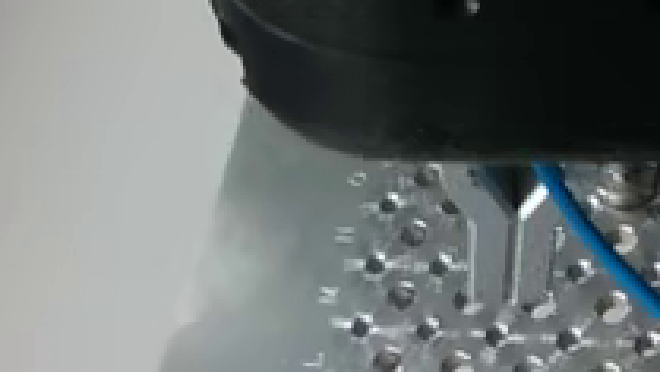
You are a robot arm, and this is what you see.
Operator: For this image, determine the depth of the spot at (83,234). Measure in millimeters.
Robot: 1010
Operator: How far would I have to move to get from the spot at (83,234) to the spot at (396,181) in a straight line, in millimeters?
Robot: 767
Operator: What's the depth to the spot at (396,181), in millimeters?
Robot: 293
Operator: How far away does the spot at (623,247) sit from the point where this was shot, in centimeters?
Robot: 25.5
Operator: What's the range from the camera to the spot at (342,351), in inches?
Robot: 10.6
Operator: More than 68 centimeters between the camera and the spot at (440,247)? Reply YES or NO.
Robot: NO.
